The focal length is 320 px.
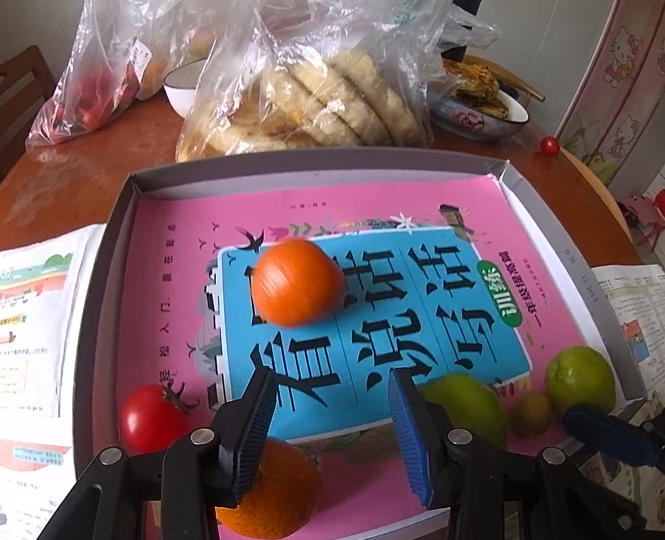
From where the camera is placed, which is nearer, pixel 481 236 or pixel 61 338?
pixel 61 338

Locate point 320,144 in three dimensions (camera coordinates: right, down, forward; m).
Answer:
(-0.009, -0.090, 0.216)

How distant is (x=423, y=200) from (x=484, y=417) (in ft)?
0.555

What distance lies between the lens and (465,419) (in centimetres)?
10.1

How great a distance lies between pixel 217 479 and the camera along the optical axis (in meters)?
0.064

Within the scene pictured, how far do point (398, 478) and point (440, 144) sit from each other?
326 mm

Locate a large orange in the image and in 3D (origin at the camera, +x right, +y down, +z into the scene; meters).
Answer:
[275, 499], at (-0.020, 0.077, 0.087)

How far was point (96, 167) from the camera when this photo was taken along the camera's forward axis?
24.9cm

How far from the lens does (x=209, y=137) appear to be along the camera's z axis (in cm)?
20.6

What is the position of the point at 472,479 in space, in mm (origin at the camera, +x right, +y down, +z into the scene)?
(32, 47, 57)

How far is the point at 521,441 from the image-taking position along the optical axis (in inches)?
5.13

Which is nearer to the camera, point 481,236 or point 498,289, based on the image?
point 498,289

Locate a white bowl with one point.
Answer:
[181, 88]

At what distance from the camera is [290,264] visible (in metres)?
0.138

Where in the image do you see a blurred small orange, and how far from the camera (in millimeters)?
[298, 283], 137 millimeters

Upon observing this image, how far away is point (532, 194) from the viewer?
0.737 ft

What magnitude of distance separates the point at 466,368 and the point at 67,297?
0.827ft

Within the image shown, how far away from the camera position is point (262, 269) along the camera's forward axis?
0.140m

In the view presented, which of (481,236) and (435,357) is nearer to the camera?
(435,357)

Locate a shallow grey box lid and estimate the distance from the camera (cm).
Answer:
(540, 228), 21.9 cm

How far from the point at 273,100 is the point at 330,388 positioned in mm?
192
